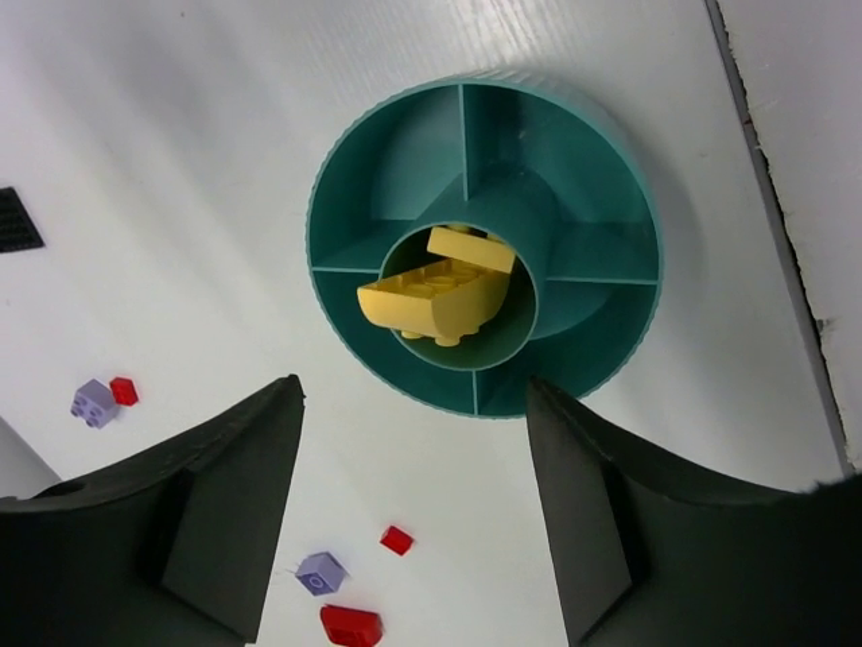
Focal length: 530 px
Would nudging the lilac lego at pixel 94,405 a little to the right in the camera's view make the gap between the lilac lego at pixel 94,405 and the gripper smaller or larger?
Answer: smaller
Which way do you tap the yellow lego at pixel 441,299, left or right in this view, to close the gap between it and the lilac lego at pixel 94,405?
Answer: left
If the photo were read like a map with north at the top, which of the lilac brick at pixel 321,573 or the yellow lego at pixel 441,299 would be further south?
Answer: the lilac brick
